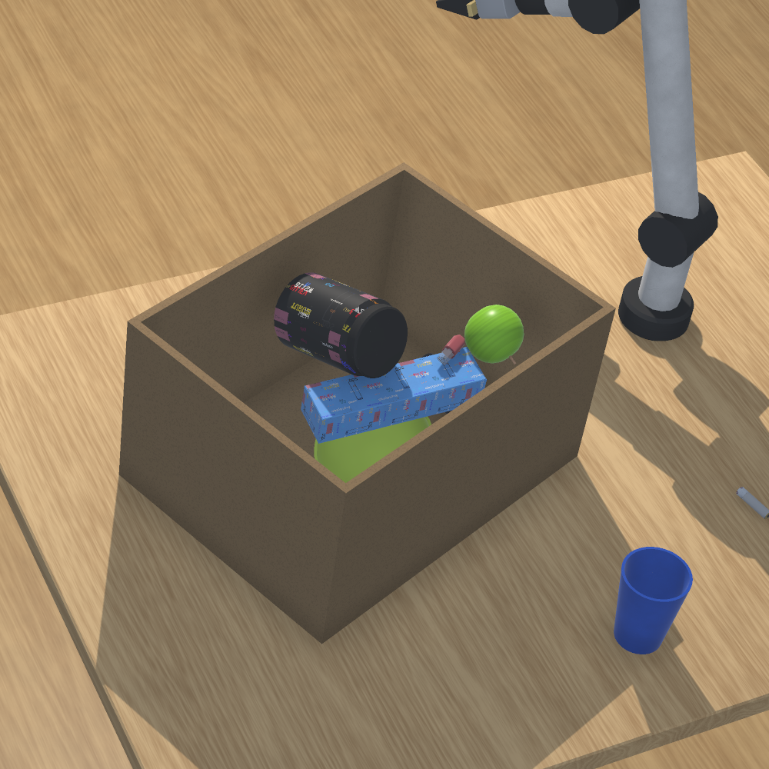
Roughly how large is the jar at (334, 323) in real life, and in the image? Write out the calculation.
True span ≈ 14.2 cm
Endpoints: (277, 301), (403, 351)
Span in pixels = √((403 − 277)² + (351 − 301)²) = 136 px
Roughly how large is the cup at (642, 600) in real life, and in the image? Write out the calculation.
True span ≈ 10.9 cm
Endpoints: (621, 645), (668, 550)
Span in pixels = √((668 − 621)² + (645 − 550)²) = 106 px
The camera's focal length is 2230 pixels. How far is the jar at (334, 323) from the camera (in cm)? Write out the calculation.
Depth = focal length × true span / span in pixels = 2230 × 14.2 / 136 = 232.8 cm
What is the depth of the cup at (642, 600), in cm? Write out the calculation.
Depth = focal length × true span / span in pixels = 2230 × 10.9 / 106 = 229.3 cm
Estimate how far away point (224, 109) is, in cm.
411.0
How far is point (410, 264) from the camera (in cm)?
247.7
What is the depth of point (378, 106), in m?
4.174
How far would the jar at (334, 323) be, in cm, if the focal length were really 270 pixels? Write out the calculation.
Depth = focal length × true span / span in pixels = 270 × 14.2 / 136 = 28.2 cm
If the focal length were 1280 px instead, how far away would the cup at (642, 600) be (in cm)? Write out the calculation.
Depth = focal length × true span / span in pixels = 1280 × 10.9 / 106 = 131.6 cm
